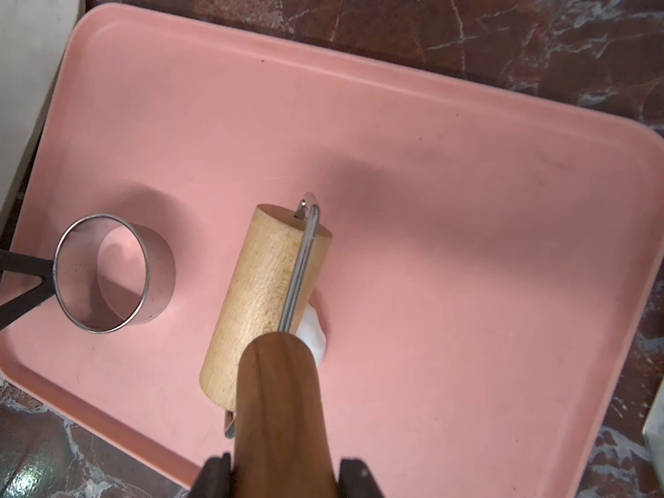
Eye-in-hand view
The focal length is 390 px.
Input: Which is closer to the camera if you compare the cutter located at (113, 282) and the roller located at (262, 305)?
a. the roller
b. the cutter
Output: a.
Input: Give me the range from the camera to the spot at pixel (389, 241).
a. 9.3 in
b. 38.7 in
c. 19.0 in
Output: a.
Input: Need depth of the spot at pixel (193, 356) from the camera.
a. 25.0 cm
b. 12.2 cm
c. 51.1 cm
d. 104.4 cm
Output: a.
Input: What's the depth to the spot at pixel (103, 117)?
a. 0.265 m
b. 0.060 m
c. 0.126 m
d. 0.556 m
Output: a.
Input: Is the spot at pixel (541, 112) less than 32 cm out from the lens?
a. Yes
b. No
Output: a.
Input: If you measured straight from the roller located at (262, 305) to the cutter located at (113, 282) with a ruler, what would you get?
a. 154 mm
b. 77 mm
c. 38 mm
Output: a.
